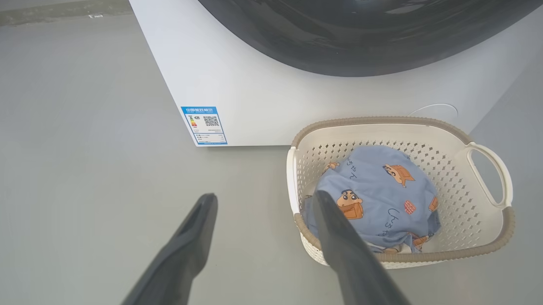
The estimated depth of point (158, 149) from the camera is 547 millimetres.
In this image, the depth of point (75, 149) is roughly 556 millimetres.
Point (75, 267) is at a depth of 405 millimetres.
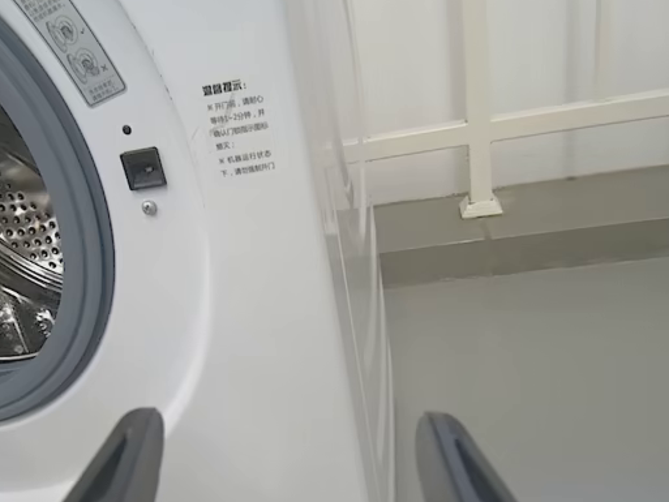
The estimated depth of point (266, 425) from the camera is 385 millimetres.
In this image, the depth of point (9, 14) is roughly 309 millimetres.
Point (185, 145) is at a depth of 328 millimetres.
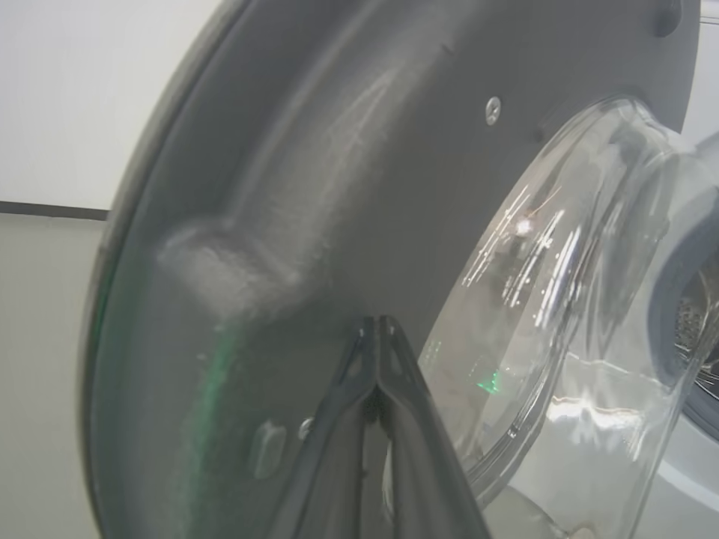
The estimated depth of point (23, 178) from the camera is 1168 millimetres.
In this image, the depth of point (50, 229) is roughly 1217 millimetres.
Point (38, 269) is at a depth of 1084 millimetres.
